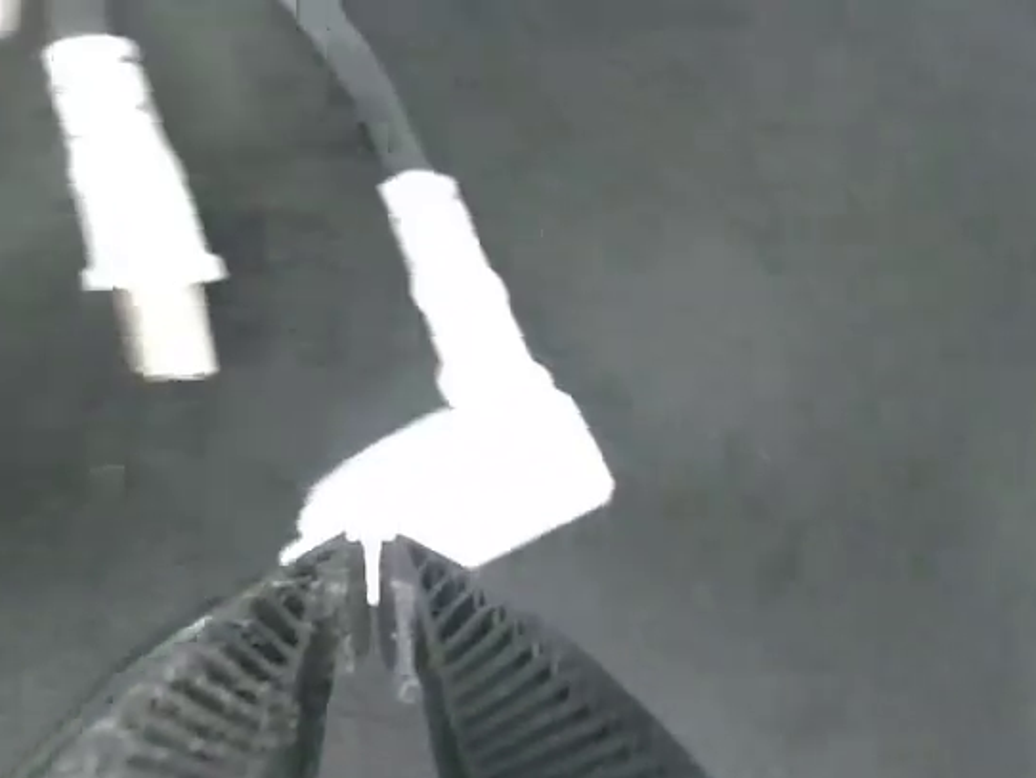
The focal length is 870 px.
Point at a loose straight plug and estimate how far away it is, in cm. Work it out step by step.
Location: (129, 192)
Opposite edges: (77, 211), (182, 169)
Apparent span = sqrt((182 - 77)**2 + (211 - 169)**2) = 113 px
Actual span ~ 2.0 cm
Depth = focal length * actual span / apparent span = 870 * 2.0 / 113 = 15.4 cm
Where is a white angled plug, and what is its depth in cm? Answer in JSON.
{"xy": [459, 475], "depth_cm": 14.8}
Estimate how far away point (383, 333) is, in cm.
16.0
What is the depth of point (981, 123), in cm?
15.9
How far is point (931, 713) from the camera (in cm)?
19.6
